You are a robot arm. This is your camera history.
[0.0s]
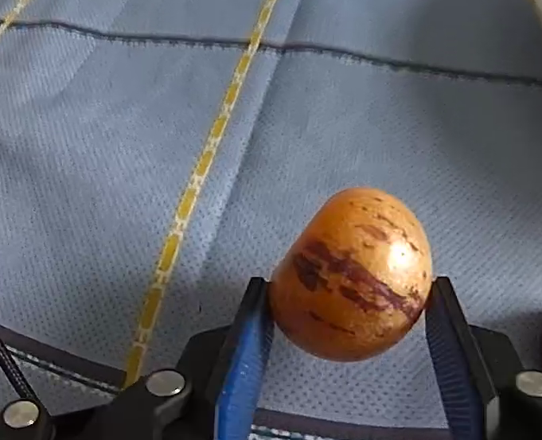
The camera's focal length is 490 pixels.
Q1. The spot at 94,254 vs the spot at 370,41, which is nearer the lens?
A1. spot at 94,254

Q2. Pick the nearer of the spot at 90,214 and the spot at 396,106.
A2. spot at 90,214

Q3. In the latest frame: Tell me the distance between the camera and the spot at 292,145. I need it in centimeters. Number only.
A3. 18.9

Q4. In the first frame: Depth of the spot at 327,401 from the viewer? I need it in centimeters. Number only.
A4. 13.3

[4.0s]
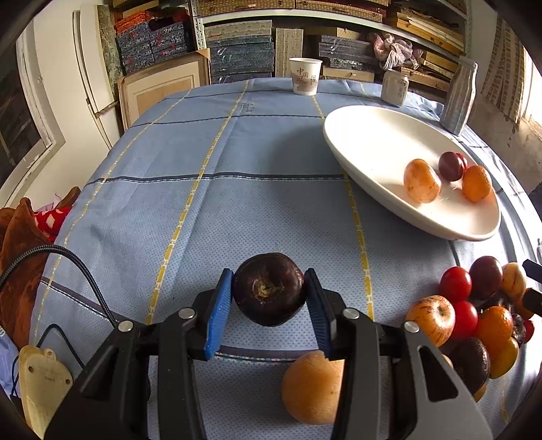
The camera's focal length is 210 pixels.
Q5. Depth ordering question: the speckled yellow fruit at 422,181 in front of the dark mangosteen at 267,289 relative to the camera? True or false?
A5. false

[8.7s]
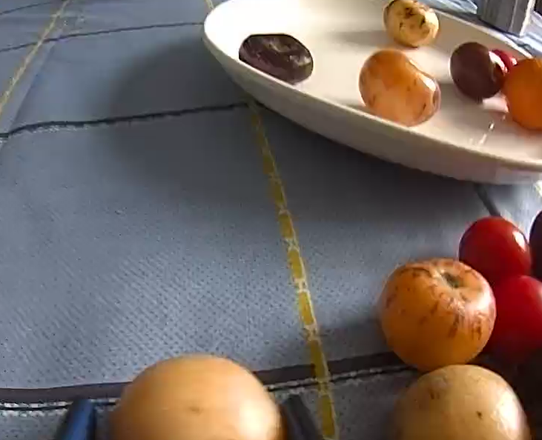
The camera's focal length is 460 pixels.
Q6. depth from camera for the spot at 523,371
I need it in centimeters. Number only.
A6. 12.0

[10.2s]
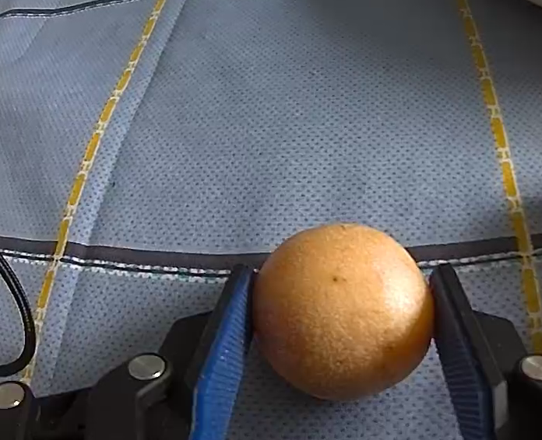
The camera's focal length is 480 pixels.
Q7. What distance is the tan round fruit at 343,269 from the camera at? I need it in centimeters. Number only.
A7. 10.5

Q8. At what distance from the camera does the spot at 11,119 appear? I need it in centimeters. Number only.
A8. 20.7

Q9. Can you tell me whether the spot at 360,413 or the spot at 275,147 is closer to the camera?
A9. spot at 360,413

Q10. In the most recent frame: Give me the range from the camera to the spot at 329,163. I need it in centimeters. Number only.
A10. 16.1

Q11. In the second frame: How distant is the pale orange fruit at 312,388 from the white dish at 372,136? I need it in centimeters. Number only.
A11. 29.7

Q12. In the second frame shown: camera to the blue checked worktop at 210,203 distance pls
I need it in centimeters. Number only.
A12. 19.1

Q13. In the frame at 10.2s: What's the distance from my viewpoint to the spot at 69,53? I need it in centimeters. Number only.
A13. 22.9

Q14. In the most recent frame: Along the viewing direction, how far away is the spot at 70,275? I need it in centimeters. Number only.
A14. 15.7

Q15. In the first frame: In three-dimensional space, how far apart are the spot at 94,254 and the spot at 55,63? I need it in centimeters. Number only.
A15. 11.8

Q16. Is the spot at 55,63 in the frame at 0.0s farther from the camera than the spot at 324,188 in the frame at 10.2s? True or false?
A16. true

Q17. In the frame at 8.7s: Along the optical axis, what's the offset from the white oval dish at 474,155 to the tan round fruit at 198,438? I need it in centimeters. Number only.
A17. -8.5

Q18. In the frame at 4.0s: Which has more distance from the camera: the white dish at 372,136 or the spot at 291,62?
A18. spot at 291,62

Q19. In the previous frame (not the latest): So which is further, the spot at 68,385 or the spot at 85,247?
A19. spot at 85,247

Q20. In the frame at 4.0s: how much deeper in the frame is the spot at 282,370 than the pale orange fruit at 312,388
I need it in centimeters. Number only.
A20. 2.9

